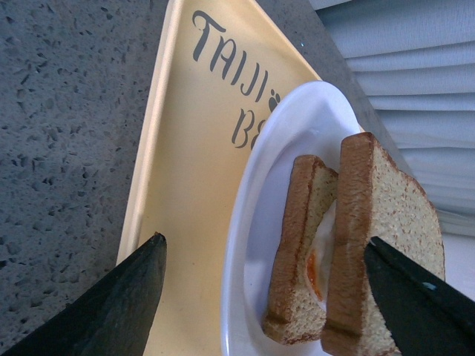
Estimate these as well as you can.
From the wrist camera's view, if the gripper slides right, is it moving toward or away from the egg slice seen at column 319, row 256? Toward
If a curtain were drawn across the photo starting from the right edge, would the egg slice seen at column 319, row 256 be hidden before the centre is? Yes
